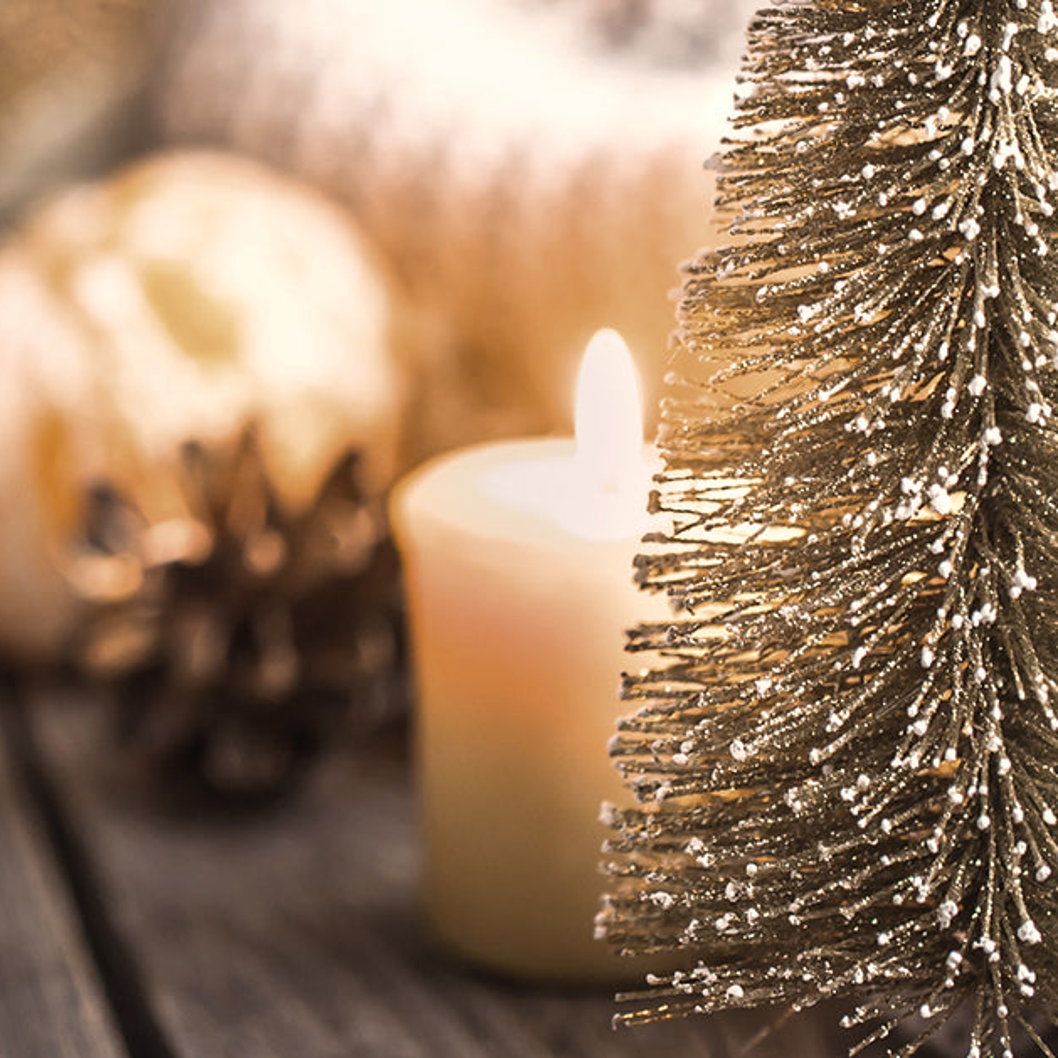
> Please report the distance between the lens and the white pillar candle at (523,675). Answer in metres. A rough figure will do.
0.42
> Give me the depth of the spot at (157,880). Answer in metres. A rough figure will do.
0.46
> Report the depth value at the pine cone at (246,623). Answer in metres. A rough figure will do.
0.49
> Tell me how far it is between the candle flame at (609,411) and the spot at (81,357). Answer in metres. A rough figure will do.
0.12
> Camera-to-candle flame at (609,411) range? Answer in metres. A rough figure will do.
0.42
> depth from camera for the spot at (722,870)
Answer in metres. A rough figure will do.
0.36
